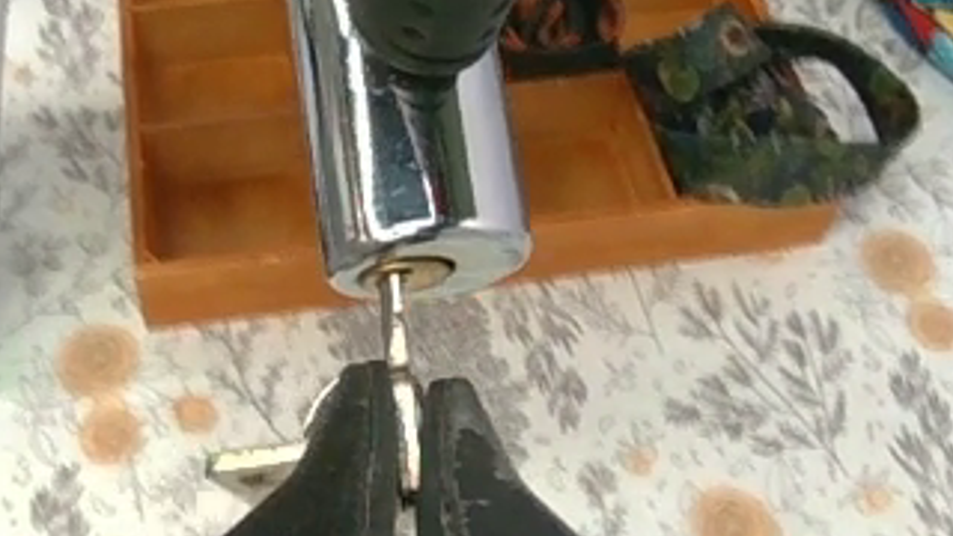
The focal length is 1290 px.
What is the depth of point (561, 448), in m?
0.594
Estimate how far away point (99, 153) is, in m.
0.683
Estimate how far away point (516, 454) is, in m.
0.592
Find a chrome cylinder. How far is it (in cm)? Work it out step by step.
Position in the image: (406, 138)
Edges: (304, 129), (505, 101)
Span in pixels = sqrt((505 - 304)^2 + (129 - 101)^2) = 203 px
Real span ≈ 2.4 cm
Distance = focal length * real span / span in pixels = 1290 * 2.4 / 203 = 15.3 cm
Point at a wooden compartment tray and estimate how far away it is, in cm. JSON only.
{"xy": [221, 201], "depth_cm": 64.9}
